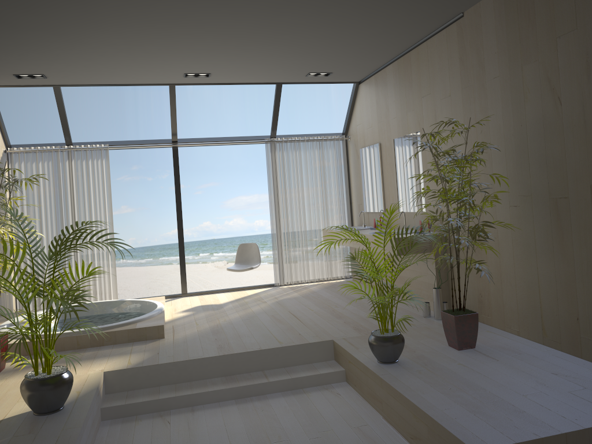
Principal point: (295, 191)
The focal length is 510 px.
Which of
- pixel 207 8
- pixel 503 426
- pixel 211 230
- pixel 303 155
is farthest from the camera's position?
pixel 211 230

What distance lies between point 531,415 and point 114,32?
4168mm

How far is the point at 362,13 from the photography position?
14.4 feet

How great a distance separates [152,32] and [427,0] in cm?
236

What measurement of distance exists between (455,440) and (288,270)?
15.9ft

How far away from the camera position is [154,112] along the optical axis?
16.9 m

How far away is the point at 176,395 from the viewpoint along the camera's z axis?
3754 millimetres

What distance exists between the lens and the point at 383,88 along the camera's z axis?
6.24 m

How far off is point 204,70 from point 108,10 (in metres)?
1.96

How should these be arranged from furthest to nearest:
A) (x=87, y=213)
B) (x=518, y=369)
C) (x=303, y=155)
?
(x=303, y=155), (x=87, y=213), (x=518, y=369)

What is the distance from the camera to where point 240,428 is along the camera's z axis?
335 centimetres

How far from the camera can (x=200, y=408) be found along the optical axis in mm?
3722

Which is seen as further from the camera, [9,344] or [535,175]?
[9,344]

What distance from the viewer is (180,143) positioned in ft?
22.6

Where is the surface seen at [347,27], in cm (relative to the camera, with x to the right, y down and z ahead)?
(48, -151, 471)

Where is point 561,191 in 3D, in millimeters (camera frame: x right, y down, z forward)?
(1834, 2, 3532)

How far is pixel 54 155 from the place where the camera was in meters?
6.51

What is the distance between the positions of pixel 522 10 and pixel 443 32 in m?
1.11

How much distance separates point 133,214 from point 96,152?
10340 millimetres

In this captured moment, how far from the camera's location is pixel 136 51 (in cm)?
498

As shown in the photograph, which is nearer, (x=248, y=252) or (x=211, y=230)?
(x=248, y=252)

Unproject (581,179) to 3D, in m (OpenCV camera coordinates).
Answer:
(1.87, -0.08, 3.36)

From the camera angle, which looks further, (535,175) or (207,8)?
(207,8)
